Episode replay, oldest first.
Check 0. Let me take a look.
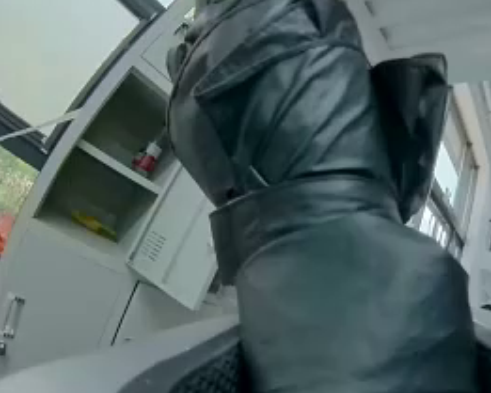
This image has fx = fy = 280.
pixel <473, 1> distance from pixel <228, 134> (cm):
211.7
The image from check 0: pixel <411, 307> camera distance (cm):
7.1
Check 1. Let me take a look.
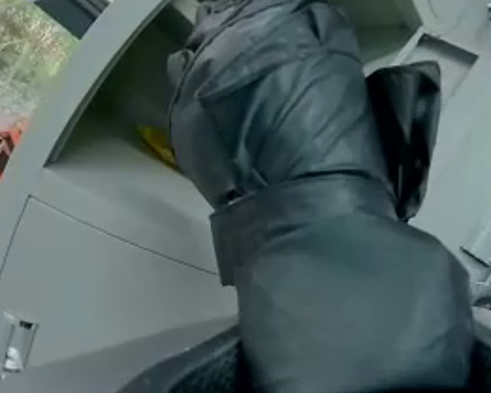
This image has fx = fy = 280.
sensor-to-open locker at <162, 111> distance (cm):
65.6
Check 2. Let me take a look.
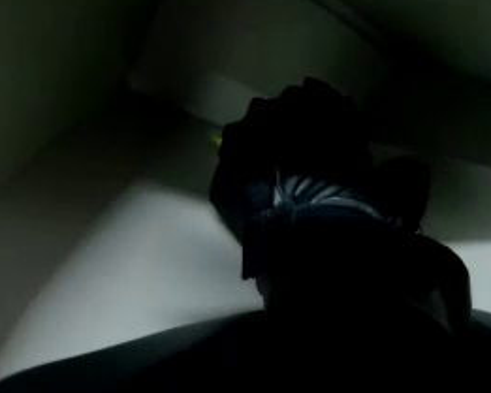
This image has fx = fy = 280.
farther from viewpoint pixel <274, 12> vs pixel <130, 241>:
pixel <274, 12>
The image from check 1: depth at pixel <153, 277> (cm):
34.5
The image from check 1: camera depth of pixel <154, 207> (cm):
36.8
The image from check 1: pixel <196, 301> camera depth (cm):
38.2
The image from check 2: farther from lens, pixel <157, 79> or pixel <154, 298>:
pixel <157, 79>
